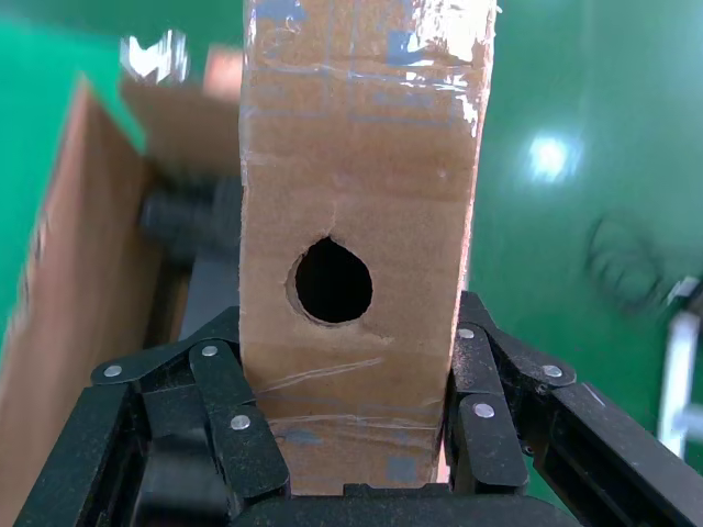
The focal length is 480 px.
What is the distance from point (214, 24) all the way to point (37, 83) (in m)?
0.210

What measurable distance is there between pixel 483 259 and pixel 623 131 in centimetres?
26.2

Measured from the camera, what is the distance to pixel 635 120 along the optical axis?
64.5 cm

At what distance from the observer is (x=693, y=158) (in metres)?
0.657

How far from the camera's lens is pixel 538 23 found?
2.066 ft

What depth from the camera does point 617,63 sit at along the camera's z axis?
645 mm

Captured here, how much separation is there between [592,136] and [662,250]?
17.9cm

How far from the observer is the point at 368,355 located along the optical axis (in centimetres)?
10.6

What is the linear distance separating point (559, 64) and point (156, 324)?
59.8 cm

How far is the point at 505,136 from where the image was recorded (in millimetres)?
614

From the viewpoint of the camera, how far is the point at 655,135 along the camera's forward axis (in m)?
0.649

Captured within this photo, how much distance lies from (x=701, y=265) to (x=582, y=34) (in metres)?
0.348

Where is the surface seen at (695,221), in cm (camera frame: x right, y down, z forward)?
(46.4, -5.7, 65.2)

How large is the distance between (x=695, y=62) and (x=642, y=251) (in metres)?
0.277

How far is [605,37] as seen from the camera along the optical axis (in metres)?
0.644

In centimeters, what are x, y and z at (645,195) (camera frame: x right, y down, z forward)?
(39.0, -9.0, 64.2)

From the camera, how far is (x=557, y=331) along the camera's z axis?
0.615 meters

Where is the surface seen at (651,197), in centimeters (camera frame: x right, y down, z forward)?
(39.9, -8.8, 64.4)
